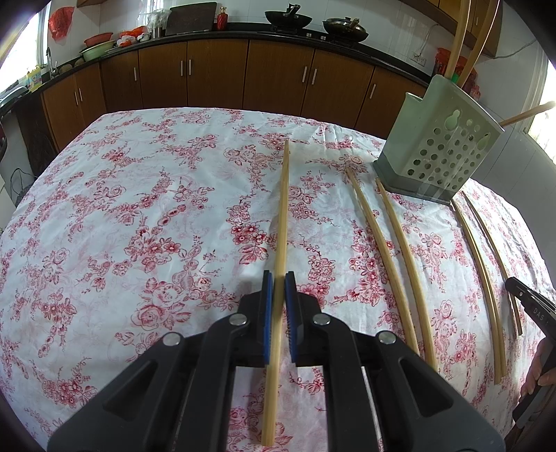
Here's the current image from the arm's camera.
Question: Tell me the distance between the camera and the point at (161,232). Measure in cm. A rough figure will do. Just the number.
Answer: 13

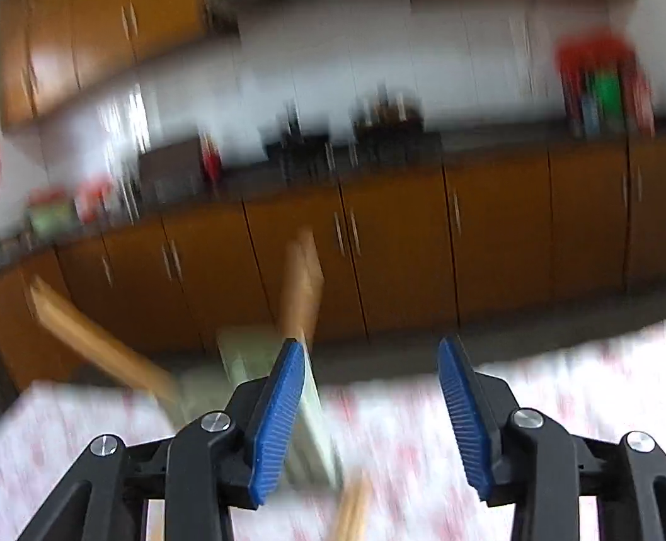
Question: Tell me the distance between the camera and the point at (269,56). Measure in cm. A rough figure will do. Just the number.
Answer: 167

